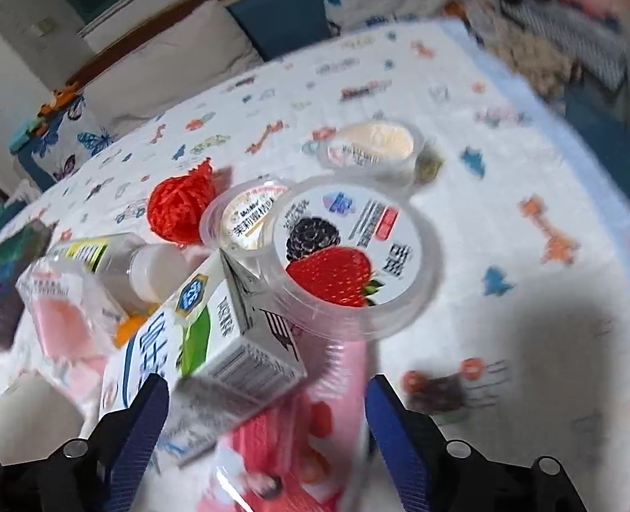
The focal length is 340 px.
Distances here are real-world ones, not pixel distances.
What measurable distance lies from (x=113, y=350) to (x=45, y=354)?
55 mm

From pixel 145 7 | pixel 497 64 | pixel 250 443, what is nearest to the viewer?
pixel 250 443

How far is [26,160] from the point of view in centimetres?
117.2

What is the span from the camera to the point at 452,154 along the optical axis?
23.2 centimetres

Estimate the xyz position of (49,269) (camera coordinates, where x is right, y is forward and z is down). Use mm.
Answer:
(-195, 199, 6)

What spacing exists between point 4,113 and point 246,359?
1.94 meters

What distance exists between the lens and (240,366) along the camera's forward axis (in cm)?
12.0

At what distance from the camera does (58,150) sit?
1.08 m

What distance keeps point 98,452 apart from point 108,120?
4.209ft

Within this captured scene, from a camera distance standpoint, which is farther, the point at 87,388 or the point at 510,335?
the point at 87,388

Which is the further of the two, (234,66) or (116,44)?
(116,44)

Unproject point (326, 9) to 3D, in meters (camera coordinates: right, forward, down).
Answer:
(0.070, 0.909, -0.802)

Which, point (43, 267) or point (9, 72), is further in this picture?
point (9, 72)

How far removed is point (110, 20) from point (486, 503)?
2219 mm

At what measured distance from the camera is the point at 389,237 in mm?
172

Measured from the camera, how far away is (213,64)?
0.94 meters

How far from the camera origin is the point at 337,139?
0.23 meters

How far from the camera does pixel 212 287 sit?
0.14 m

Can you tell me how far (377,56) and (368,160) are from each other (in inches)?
9.68

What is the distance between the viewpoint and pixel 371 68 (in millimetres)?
350

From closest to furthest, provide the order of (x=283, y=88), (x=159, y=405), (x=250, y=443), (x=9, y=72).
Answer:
(x=159, y=405), (x=250, y=443), (x=283, y=88), (x=9, y=72)

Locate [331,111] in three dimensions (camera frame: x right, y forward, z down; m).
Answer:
(0.020, 0.315, -0.141)

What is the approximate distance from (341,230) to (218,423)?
0.11 m
